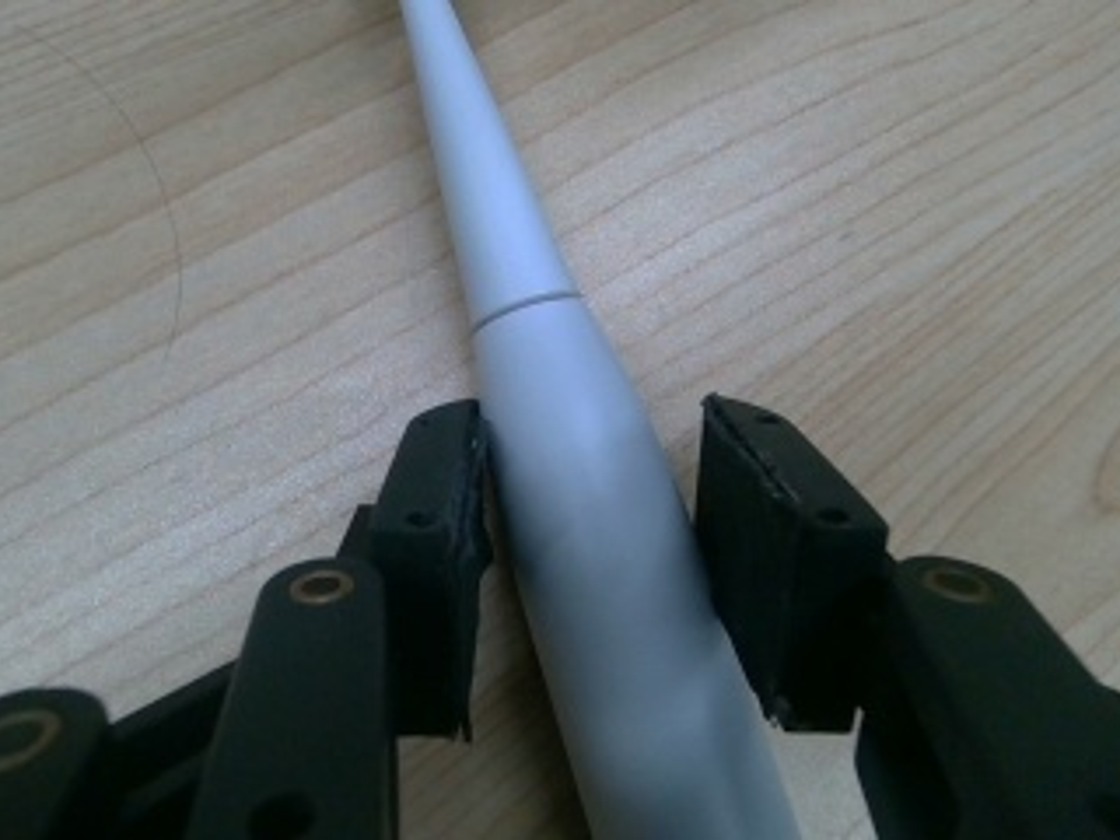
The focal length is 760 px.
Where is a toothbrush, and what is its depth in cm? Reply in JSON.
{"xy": [652, 701], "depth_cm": 7.9}
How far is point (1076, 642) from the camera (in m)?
0.118
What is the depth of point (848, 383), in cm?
12.1
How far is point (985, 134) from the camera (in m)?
0.132
